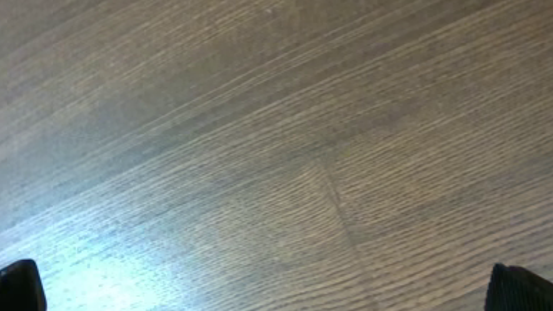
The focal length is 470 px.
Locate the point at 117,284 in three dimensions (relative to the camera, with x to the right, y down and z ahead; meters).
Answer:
(-0.106, 0.086, 0.317)

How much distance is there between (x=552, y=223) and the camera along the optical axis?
24.7 cm

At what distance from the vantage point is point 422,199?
267mm

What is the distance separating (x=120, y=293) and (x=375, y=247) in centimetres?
17.0

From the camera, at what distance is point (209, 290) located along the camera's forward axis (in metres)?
0.298

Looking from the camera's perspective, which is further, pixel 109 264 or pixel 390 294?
pixel 109 264

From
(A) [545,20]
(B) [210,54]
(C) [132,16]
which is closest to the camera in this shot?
(A) [545,20]

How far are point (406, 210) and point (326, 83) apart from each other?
0.090m

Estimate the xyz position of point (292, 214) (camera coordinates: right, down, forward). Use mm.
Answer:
(10, 36, 288)

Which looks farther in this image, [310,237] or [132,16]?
[132,16]

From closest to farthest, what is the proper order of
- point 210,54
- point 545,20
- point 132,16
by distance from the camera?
point 545,20 → point 210,54 → point 132,16

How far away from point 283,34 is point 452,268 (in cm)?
17.4

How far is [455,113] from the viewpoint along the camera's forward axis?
0.266 meters

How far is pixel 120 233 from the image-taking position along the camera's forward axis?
0.320 m

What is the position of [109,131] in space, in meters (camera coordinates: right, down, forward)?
(-0.119, -0.017, 0.331)

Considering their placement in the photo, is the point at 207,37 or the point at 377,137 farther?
the point at 207,37

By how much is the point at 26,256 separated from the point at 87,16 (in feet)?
0.601

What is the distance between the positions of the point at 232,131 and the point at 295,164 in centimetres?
4.8

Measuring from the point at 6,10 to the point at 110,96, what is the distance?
13.4 centimetres

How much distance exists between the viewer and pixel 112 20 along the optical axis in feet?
1.118

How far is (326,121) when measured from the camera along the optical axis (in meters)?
0.287

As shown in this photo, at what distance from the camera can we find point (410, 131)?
0.272 m

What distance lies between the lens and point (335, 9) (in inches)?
11.51
